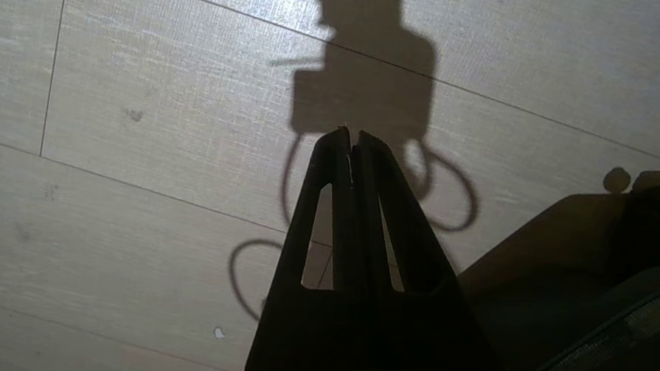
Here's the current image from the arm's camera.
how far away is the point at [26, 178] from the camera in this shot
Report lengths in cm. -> 48.2 centimeters
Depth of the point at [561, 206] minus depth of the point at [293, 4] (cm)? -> 7.9 centimeters
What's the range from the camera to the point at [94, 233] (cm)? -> 50.6 centimeters
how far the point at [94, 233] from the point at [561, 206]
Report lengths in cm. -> 49.2 centimeters
